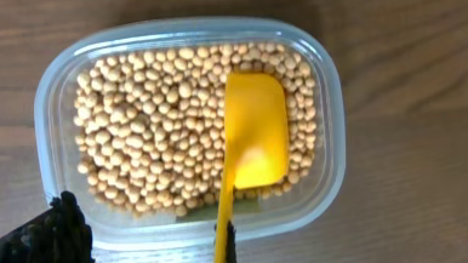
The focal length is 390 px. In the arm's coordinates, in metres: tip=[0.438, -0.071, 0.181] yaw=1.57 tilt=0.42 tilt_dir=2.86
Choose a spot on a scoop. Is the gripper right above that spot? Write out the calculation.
Scoop: pixel (256, 112)
Where the gripper would land: (244, 141)
Offset right in the picture: about 0.006 m
Offset up in the picture: about 0.016 m
Picture right, in the arm's axes = (cos(yaw), sin(yaw)) = (cos(1.57), sin(1.57)) = (0.001, 1.000)
Picture up, in the arm's axes = (-sin(yaw), cos(yaw)) = (-1.000, 0.001)
Move = offset right * picture right + offset up * picture up = 0.006 * (0.001, 1.000) + 0.016 * (-1.000, 0.001) = (-0.016, 0.006) m
New position = tip + move = (0.438, -0.071) + (-0.016, 0.006) = (0.422, -0.065) m
Length of the move = sqrt((-0.016)^2 + 0.006^2) = 0.017 m
Lined up (within 0.02 m)? 0.017 < 0.02, so yes
